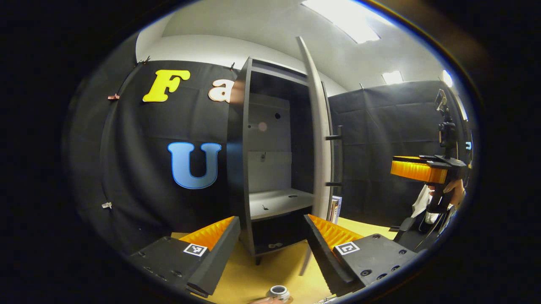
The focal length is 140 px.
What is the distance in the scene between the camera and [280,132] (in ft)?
2.583

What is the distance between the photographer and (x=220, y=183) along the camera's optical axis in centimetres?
78.4

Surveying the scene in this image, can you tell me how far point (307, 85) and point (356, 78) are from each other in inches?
82.73

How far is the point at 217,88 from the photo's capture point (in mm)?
837

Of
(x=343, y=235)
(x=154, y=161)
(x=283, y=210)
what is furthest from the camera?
(x=154, y=161)

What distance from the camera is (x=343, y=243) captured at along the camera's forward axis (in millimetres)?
72

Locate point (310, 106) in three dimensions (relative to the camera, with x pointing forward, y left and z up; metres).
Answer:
(0.659, -0.214, 0.284)

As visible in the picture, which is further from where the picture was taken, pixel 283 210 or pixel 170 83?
pixel 170 83

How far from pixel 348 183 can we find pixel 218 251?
4.946ft

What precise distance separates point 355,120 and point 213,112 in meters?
1.383

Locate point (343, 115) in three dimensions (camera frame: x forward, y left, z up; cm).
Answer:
(134.2, -85.6, 49.9)

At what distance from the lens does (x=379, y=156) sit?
1.017 m

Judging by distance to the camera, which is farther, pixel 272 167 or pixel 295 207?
pixel 272 167

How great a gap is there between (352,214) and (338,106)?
1433 millimetres

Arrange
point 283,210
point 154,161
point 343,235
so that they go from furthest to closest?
point 154,161 → point 283,210 → point 343,235

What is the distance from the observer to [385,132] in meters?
0.969

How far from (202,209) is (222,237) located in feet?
2.563

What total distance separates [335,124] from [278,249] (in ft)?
4.914

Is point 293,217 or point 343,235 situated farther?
point 293,217

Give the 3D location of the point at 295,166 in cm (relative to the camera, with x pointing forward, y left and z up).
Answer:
(78.3, -15.0, -9.1)

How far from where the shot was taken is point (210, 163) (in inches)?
29.98

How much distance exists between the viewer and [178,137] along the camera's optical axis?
2.168 feet

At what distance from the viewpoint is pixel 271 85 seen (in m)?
0.581
